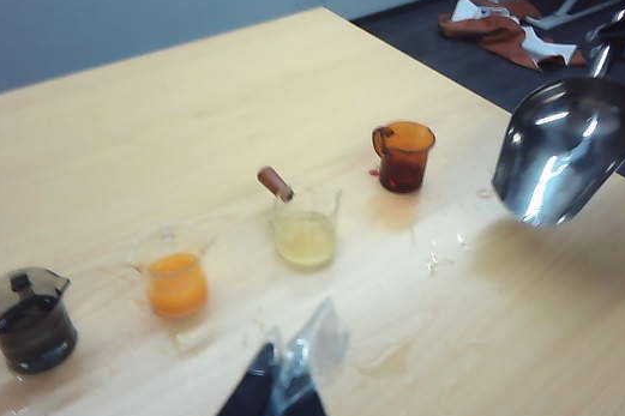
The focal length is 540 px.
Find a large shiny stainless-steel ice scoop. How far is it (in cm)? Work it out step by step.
Pixel: (575, 128)
Edges: (506, 206), (614, 82)
Apparent span = sqrt((614 - 506)**2 + (206 - 82)**2) = 164 px
True span ~ 14.9 cm
Distance from the camera = focal length * true span / apparent span = 540 * 14.9 / 164 = 49.1 cm
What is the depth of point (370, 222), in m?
0.559
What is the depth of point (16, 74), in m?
1.685
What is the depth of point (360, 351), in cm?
44.2
